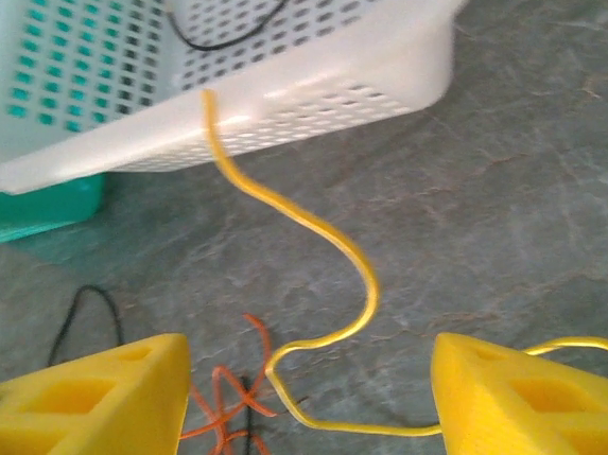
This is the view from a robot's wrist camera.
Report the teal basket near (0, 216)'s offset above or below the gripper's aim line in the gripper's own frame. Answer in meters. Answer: It's 0.047 meters down in the gripper's frame.
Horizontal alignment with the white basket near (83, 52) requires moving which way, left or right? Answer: left
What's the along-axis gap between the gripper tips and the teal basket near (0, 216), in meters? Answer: 0.149 meters ahead.
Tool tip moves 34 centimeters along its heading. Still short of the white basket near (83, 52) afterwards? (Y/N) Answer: N
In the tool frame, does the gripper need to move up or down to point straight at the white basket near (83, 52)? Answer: It's up.
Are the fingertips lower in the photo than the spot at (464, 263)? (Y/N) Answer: Y.
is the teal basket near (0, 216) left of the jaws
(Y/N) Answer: Y
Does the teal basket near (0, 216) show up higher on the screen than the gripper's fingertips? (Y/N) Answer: Y.
